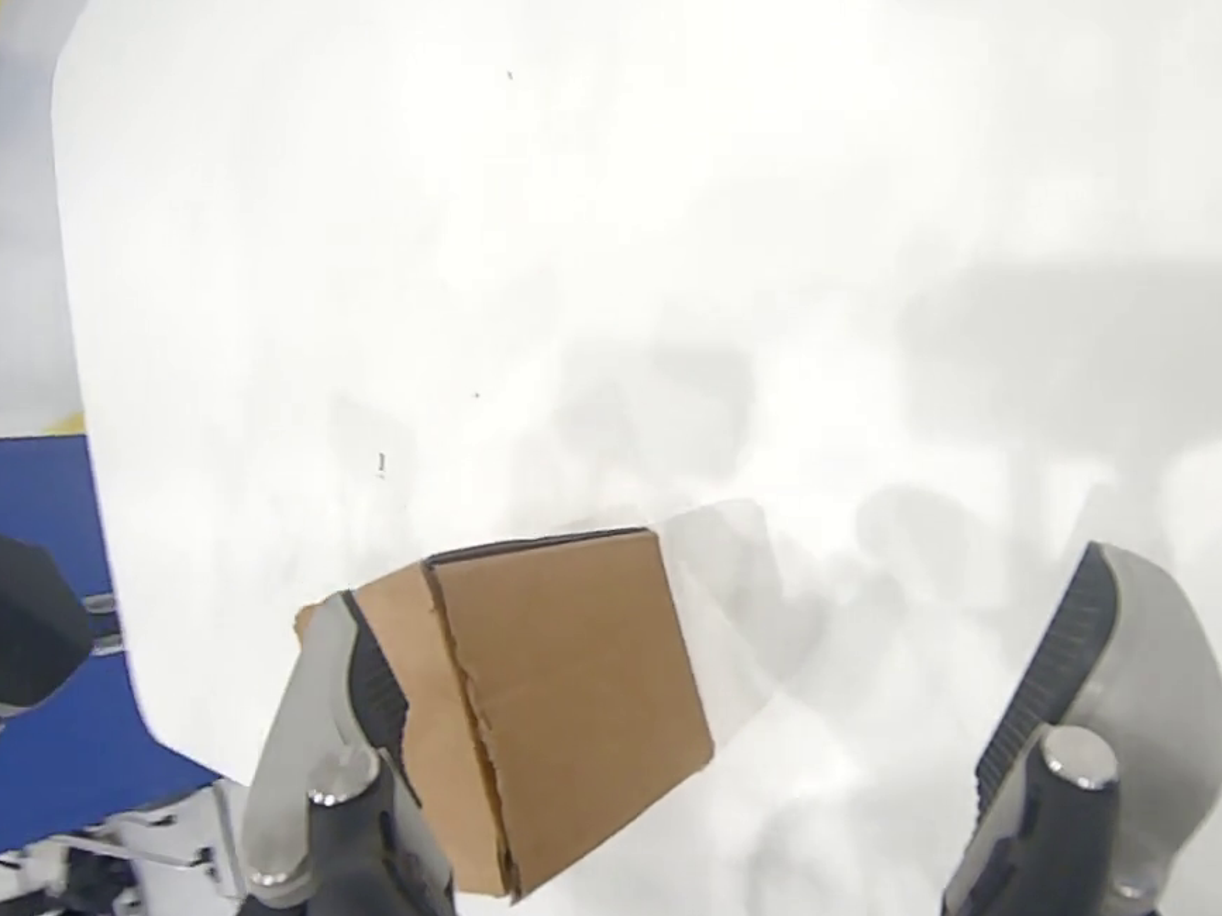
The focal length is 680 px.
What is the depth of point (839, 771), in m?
0.193
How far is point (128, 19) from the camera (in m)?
0.417
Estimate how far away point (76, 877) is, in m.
2.698
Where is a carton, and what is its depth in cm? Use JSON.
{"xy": [572, 684], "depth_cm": 17.6}
